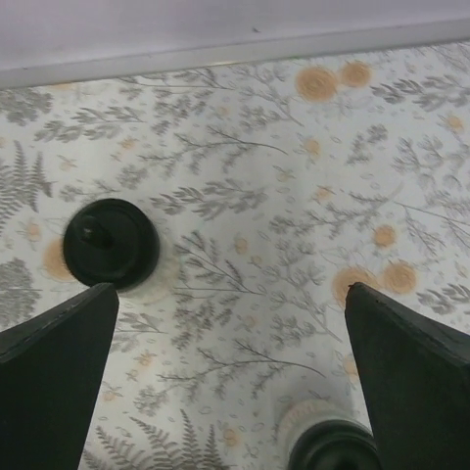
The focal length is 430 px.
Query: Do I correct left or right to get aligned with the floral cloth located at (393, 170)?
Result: right
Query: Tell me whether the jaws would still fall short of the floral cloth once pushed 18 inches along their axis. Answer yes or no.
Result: no
